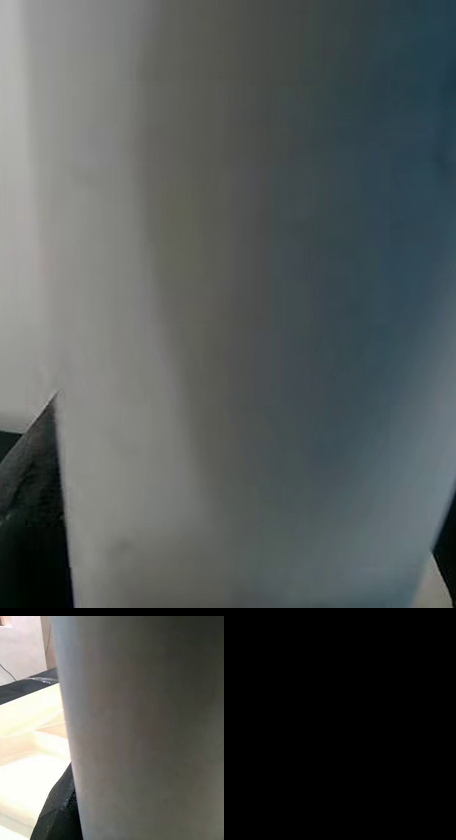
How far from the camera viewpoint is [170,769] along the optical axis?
0.048m

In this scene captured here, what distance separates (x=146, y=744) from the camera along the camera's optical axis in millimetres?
47

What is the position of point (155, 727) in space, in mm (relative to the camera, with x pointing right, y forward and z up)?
(10, 45, 0)

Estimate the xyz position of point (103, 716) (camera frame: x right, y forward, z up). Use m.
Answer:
(-0.002, 0.047, 0.003)

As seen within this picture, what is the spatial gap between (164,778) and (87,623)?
42 millimetres

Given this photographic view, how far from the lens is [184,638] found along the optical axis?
0.122 ft

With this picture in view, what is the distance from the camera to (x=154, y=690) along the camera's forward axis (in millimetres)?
42

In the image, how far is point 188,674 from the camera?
39 millimetres

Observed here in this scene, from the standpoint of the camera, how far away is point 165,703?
1.66 inches

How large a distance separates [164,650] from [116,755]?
1.09 inches

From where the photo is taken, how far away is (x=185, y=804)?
5.3 cm

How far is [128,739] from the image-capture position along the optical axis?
47 mm

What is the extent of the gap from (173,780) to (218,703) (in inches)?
0.88

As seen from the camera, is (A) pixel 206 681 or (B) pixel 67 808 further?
(B) pixel 67 808

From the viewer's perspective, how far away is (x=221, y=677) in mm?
40

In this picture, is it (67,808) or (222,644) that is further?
(67,808)

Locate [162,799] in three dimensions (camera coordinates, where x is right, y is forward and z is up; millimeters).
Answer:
(14, 52, -20)

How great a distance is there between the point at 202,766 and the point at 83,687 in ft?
0.119

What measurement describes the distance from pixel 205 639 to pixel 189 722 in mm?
18
